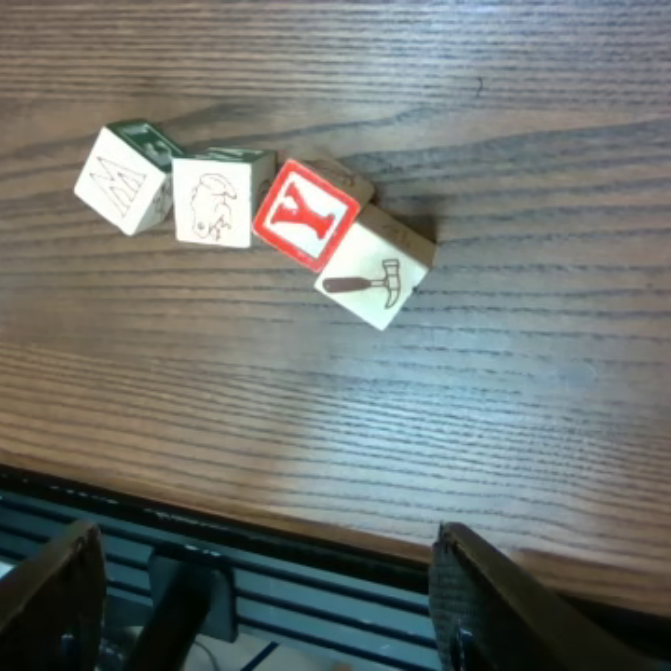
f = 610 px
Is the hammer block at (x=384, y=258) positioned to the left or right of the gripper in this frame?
Right.
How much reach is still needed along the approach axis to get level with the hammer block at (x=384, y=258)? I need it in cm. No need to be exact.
Roughly 13 centimeters.
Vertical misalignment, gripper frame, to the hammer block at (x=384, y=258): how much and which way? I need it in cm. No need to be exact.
Up 1 centimeter.
